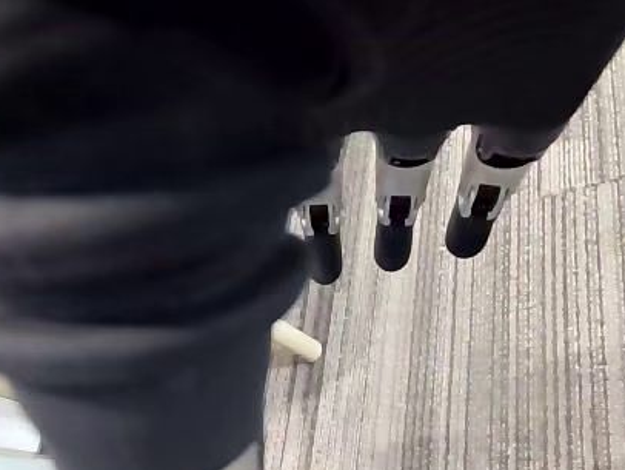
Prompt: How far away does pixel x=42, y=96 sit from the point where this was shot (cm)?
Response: 4.5

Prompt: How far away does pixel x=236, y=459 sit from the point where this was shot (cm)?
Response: 7.4

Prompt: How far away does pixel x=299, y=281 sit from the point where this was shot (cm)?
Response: 7.2

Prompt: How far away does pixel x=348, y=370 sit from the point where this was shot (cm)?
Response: 44.0

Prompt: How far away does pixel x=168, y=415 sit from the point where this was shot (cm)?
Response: 6.2

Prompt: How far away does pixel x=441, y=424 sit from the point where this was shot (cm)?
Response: 36.0

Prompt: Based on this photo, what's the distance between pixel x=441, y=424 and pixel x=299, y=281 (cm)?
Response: 34.0

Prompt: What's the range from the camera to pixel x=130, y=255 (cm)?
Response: 5.1

